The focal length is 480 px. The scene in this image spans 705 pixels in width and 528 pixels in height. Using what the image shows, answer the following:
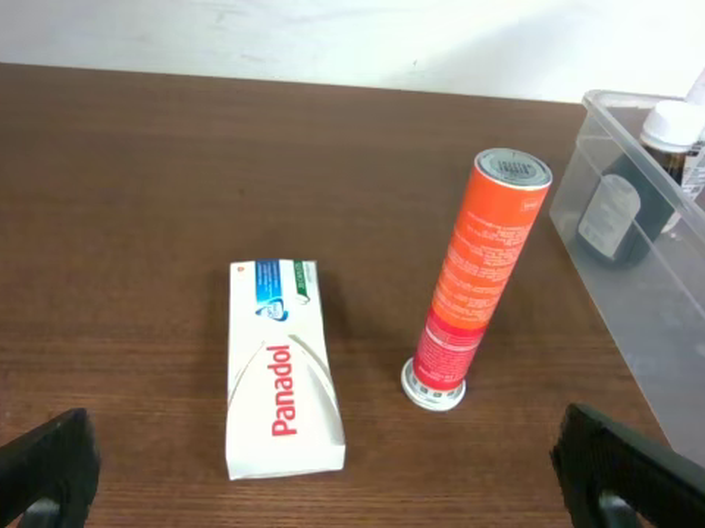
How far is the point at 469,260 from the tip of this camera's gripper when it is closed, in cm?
11.4

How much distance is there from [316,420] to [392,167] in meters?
0.282

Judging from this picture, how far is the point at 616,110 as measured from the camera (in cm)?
34.5

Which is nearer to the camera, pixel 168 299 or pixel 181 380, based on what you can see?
pixel 181 380

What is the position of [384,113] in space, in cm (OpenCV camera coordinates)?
(3.4, -16.4, 52.3)

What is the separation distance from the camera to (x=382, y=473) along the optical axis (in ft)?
0.735

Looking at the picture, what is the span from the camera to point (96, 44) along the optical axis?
51.7cm

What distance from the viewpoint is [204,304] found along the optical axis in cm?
29.0

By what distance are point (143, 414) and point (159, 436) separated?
0.016 m

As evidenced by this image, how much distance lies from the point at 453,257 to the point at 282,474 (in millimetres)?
122

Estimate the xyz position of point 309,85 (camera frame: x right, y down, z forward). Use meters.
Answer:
(-0.051, -0.209, 0.557)

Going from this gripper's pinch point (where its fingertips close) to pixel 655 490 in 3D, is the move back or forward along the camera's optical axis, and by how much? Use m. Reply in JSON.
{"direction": "back", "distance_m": 0.024}

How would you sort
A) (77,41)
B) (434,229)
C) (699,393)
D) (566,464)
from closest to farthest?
(566,464), (699,393), (434,229), (77,41)

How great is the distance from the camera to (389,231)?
36.6 centimetres

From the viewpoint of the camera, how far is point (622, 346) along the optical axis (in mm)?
301

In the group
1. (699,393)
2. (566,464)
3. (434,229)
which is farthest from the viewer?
(434,229)

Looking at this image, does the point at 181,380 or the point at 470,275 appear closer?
the point at 470,275

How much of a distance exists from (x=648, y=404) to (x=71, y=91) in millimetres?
572

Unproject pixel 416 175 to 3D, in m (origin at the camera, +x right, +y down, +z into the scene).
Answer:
(0.057, -0.079, 0.431)

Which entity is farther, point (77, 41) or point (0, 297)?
point (77, 41)

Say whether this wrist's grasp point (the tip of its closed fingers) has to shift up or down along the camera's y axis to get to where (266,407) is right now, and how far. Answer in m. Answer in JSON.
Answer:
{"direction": "down", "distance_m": 0.030}

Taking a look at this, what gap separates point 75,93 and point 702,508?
1.899 ft

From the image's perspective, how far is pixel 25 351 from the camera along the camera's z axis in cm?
24.9

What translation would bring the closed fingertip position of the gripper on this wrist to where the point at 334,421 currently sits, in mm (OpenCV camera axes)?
(-3, 36, 116)

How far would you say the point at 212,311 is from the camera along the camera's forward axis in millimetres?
285

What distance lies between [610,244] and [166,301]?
28.8cm

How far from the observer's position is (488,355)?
0.285m
